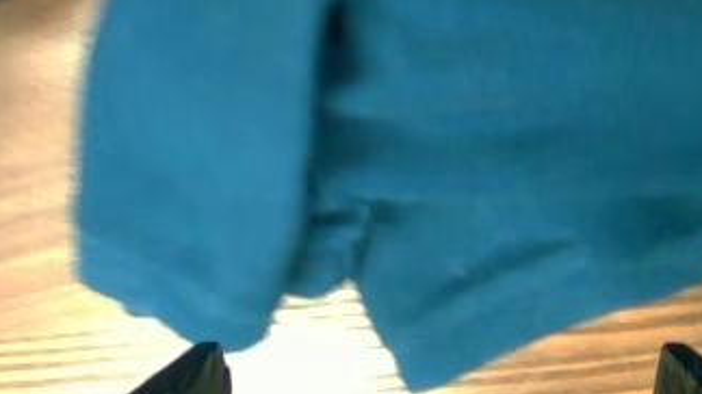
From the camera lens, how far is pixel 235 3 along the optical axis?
0.174m

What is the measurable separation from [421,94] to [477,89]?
1.4 cm

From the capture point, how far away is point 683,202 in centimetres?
18.6

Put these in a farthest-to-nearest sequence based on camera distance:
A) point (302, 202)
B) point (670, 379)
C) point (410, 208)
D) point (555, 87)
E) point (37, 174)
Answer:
point (37, 174), point (410, 208), point (302, 202), point (555, 87), point (670, 379)

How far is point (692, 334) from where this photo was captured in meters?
0.212

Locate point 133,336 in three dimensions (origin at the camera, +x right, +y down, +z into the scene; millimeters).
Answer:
(-74, 48, 261)

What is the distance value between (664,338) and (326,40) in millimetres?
140

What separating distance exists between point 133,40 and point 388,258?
9.8 centimetres

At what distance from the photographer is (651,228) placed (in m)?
0.189

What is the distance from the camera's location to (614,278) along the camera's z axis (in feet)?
0.666

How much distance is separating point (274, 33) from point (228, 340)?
99 millimetres

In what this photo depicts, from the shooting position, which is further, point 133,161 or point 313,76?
point 133,161

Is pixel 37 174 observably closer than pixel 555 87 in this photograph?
No

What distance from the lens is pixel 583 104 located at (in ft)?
0.560

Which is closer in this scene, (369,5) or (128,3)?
(369,5)

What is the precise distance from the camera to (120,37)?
19.9 cm

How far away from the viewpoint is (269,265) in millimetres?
201

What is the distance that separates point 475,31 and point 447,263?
0.267ft

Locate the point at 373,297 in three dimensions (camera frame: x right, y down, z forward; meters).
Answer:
(0.008, 0.031, 0.227)

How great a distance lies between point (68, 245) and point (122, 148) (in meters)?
0.066

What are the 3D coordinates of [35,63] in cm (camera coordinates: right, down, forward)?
(-10.2, -4.4, 24.1)

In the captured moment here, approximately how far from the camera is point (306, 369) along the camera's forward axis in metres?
0.248

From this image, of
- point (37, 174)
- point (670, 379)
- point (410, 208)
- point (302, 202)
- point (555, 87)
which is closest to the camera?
point (670, 379)
